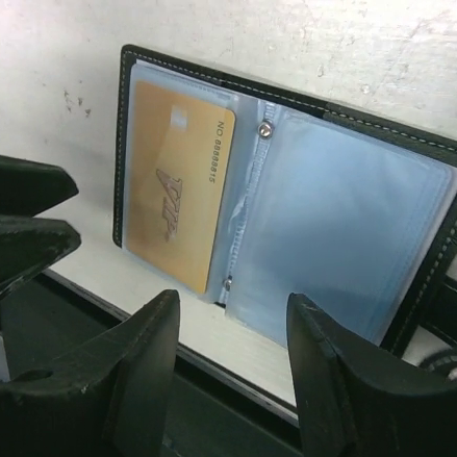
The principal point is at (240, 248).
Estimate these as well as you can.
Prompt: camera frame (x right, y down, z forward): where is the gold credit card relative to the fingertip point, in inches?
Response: (-0.8, -2.6, 0.8)

